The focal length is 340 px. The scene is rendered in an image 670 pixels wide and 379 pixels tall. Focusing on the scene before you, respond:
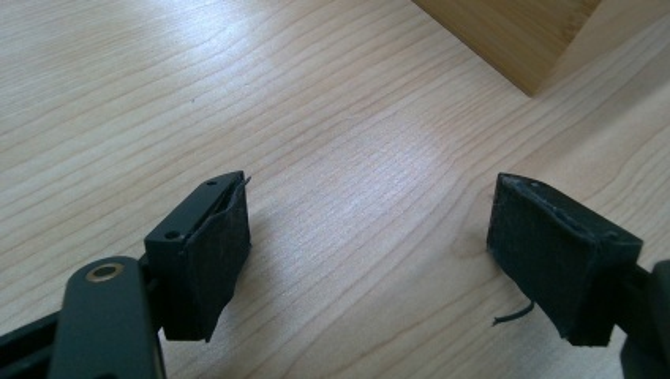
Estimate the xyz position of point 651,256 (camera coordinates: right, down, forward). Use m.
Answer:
(0.089, 0.019, 0.096)

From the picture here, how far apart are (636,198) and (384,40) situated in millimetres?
107

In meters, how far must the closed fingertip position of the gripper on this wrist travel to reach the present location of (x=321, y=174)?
0.019

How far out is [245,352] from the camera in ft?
0.299

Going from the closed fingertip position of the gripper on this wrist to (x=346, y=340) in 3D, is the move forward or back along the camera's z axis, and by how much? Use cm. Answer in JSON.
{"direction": "back", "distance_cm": 2.1}

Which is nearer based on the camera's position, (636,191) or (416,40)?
(636,191)

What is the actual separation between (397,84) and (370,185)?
0.150ft

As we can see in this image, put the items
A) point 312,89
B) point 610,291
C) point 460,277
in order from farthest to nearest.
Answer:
point 312,89
point 460,277
point 610,291

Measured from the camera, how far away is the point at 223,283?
0.074 metres

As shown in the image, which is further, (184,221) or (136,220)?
(136,220)

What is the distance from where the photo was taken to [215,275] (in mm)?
70

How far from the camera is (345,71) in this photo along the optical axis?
5.37 inches

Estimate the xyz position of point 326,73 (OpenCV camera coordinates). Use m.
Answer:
(-0.004, -0.046, 0.136)

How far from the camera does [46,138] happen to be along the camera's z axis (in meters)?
0.122

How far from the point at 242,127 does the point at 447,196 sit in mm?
76

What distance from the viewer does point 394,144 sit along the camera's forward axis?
12.1 centimetres

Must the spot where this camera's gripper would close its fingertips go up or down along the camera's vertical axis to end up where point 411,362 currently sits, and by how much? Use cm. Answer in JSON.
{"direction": "down", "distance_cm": 3.8}

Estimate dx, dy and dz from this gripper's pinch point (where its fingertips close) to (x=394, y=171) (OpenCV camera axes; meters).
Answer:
(0.010, -0.014, 0.002)

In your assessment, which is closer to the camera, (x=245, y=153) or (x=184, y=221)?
(x=184, y=221)

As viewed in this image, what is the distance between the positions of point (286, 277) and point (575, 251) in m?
0.071

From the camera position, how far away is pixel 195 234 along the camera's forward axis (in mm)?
63

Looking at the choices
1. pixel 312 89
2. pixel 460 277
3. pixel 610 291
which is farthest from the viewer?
pixel 312 89

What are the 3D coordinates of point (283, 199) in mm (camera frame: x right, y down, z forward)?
(-17, 3, 111)

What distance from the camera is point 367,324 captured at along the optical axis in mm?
94

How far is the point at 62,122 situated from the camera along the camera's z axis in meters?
0.125

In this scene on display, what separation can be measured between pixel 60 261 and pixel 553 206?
0.133m
